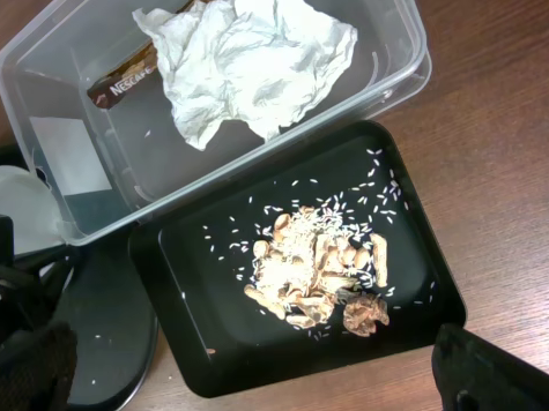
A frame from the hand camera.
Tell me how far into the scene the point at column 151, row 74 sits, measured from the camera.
37.8 centimeters
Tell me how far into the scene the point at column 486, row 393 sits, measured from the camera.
7.7 centimeters
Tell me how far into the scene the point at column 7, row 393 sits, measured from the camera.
6.7 centimeters
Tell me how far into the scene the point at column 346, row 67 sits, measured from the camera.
31.5 centimeters
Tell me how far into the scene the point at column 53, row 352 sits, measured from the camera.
8.3 centimeters
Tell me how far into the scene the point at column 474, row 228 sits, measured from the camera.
31.8 centimeters
